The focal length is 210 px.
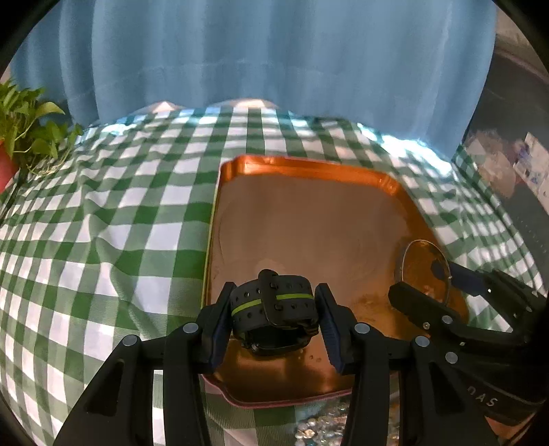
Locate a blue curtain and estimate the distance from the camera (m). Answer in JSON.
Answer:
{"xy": [274, 52], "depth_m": 0.293}

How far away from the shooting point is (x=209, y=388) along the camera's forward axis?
10.6cm

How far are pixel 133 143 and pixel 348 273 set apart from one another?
384mm

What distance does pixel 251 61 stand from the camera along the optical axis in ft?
1.032

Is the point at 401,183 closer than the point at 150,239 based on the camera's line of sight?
No

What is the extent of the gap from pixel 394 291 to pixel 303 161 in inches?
7.78

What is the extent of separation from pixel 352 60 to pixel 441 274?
0.362 meters

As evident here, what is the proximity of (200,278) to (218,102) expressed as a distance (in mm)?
364

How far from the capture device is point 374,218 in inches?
9.31

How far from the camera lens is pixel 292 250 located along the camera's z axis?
19.3cm

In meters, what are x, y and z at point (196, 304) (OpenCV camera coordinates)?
(-0.059, 0.054, 0.144)

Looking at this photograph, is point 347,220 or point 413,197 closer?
point 347,220

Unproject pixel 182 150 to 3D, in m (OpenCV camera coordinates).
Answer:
(-0.139, -0.123, 0.278)

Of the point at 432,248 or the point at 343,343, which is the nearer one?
the point at 343,343

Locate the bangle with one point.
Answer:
(425, 270)

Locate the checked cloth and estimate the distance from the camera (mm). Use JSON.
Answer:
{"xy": [103, 223], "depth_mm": 173}

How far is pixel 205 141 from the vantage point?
0.982ft

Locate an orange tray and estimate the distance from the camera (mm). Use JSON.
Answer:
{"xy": [308, 165], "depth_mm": 265}

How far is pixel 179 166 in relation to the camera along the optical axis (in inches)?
9.72

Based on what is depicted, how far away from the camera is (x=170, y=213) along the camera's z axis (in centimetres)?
19.5

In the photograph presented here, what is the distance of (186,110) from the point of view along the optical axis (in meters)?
0.386
